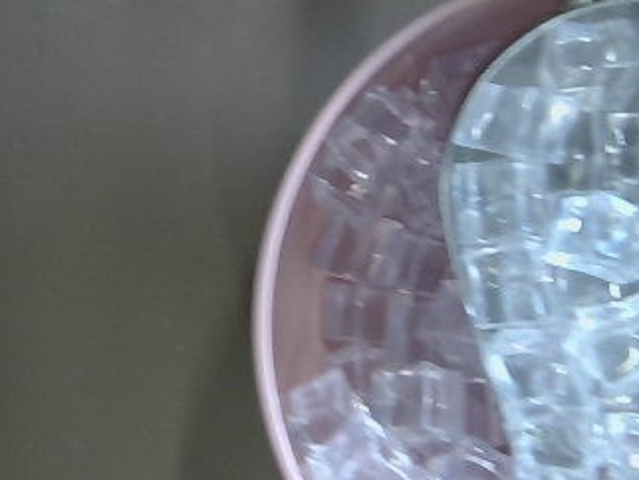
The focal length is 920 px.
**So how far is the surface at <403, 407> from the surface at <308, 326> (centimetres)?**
Roughly 4.6 cm

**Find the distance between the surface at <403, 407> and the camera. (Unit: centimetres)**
Roughly 29.4 cm

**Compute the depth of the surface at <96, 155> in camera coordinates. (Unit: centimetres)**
Roughly 32.5 cm

